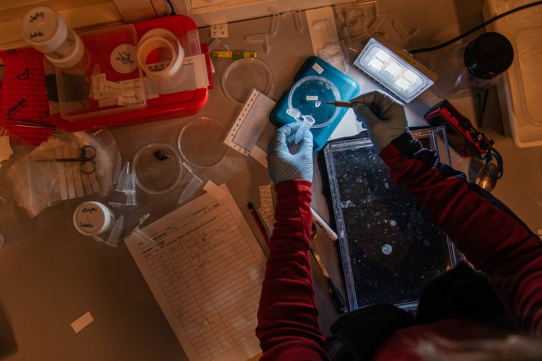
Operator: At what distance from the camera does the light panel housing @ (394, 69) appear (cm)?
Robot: 65.3
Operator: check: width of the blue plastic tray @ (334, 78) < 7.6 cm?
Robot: nope
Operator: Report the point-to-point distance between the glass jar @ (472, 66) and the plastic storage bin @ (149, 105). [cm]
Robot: 51.7
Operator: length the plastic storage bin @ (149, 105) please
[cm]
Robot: 27.7
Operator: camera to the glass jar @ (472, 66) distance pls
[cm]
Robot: 58.3
